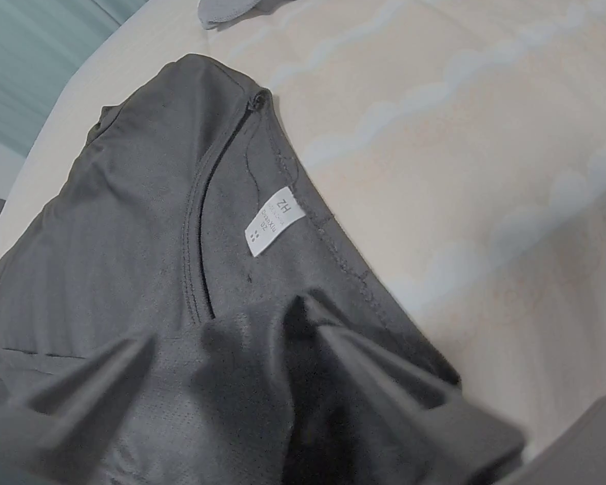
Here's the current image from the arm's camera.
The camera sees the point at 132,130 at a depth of 20.2 centimeters.
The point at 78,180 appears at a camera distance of 21.9 centimeters.
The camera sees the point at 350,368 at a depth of 7.9 centimeters.
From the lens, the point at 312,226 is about 11.8 centimeters away.
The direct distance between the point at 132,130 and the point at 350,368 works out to 25.7 centimeters.
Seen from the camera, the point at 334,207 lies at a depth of 12.4 centimeters.
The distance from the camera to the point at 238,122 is 15.8 centimeters.
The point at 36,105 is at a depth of 111.4 centimeters.
